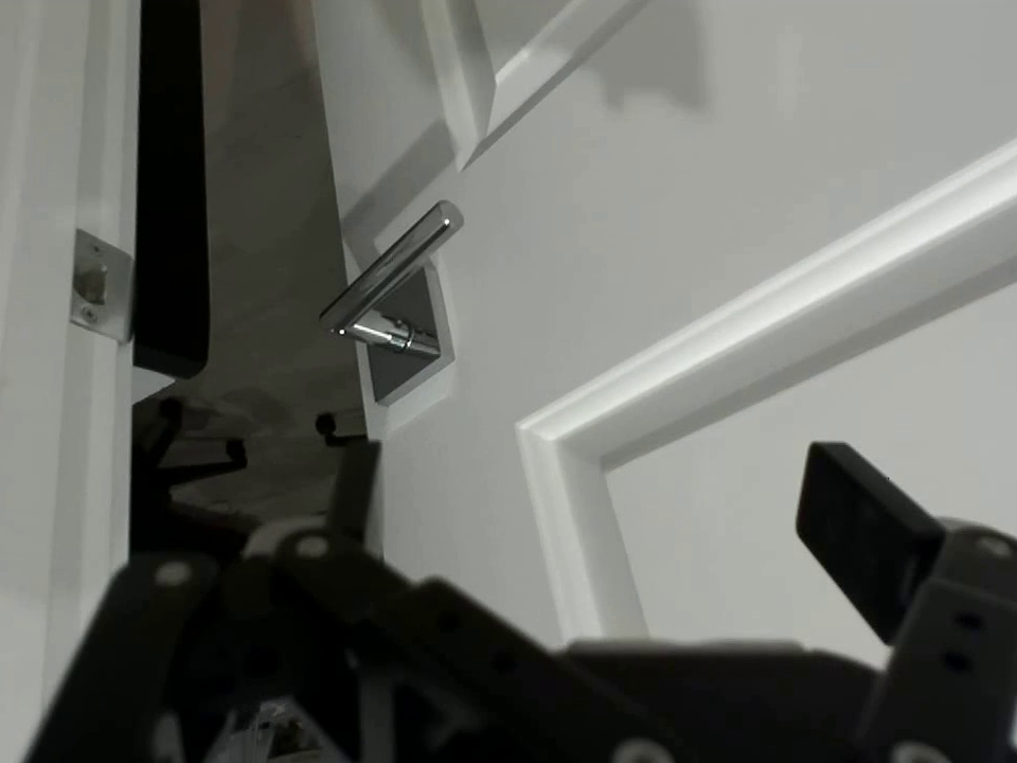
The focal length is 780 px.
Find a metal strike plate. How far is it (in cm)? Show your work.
Position in the image: (101, 287)
Edge pixels: (71, 285), (131, 288)
Span in the image = sqrt((131 - 71)^2 + (288 - 285)^2) = 60 px
True span ≈ 3.2 cm
Depth = focal length * true span / span in the image = 780 * 3.2 / 60 = 41.6 cm
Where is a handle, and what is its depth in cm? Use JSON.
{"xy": [396, 271], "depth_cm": 43.0}
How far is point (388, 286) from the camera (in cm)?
44.0
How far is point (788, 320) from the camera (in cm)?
31.9
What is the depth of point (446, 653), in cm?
8.6
